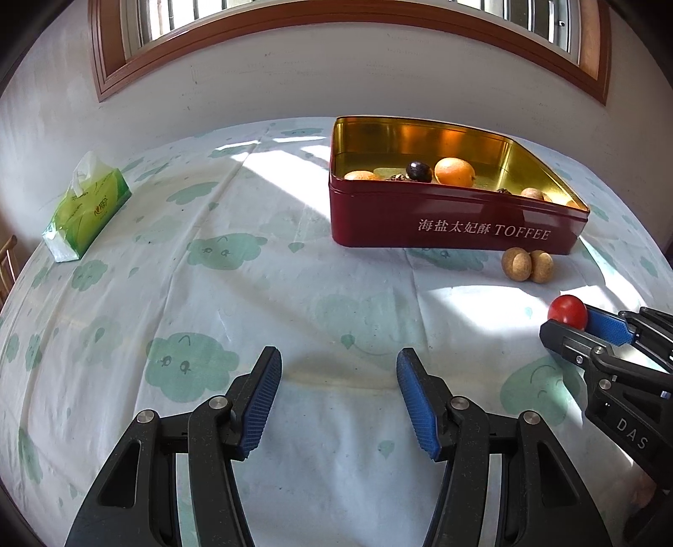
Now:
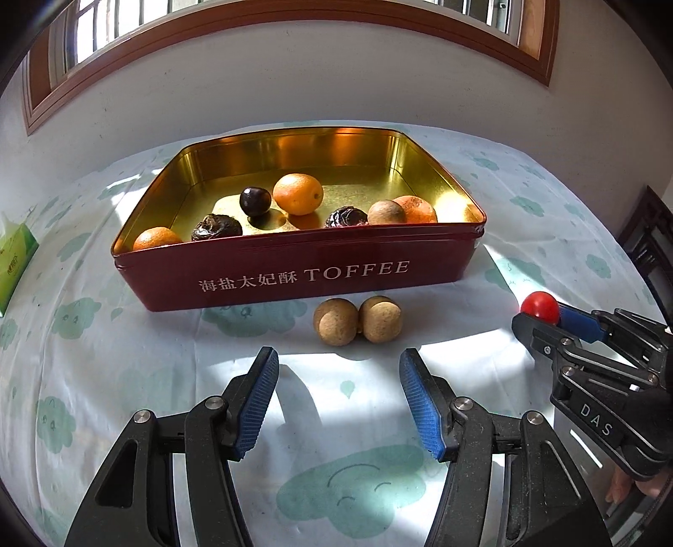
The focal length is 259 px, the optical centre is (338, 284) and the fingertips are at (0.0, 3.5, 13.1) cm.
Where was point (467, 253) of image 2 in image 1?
[578, 233]
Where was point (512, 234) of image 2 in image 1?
[591, 231]
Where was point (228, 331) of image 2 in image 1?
[438, 265]
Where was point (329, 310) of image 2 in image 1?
[519, 252]
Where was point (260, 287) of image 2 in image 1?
[461, 234]
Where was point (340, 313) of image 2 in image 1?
[526, 255]
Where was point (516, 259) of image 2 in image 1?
[597, 248]
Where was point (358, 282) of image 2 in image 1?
[517, 243]
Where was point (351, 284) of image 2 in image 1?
[513, 243]
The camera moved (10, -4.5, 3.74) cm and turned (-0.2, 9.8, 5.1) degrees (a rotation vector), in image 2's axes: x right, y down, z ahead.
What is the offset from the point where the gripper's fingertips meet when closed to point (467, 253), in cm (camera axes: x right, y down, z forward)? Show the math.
Same point in image 1: (578, 233)
Lens distortion: too large to triangulate
Estimated depth ≈ 15.1 cm
Right of the camera ≈ 8.3 cm
Down from the camera ≈ -2.0 cm
Offset = (right, down, depth) − fingertips = (8.3, -2.0, 15.1) − (0.0, 3.5, 13.1) = (8.3, -5.5, 2.0) cm
Between the fingers? no
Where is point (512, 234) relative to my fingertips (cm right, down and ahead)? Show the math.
Same point in image 1: (591, 231)
Lens distortion: too large to triangulate
Estimated depth ≈ 21.6 cm
Right of the camera ≈ 17.7 cm
Down from the camera ≈ -5.0 cm
Offset = (right, down, depth) − fingertips = (17.7, -5.0, 21.6) − (0.0, 3.5, 13.1) = (17.7, -8.5, 8.5) cm
Between the fingers? no
